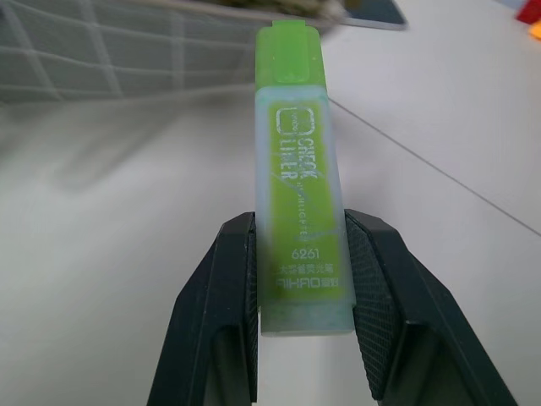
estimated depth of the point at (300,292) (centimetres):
7.9
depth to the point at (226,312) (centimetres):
6.1
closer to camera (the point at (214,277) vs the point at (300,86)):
point at (214,277)
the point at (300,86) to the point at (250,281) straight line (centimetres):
6.6
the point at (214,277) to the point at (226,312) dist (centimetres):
0.8
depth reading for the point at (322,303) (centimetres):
7.8
